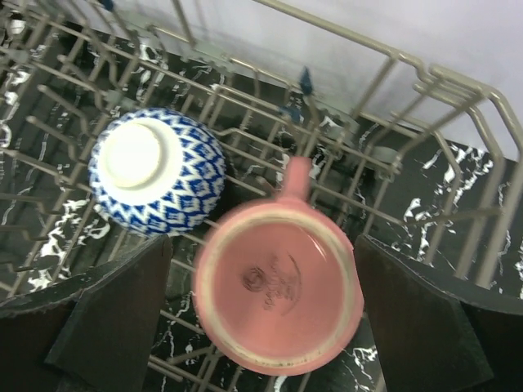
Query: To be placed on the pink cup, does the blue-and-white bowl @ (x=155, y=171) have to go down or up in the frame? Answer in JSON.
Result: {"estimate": "down"}
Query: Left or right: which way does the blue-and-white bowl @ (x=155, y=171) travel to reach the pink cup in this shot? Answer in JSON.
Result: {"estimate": "right"}
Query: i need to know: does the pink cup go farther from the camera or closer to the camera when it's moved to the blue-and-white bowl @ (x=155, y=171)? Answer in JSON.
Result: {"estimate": "farther"}
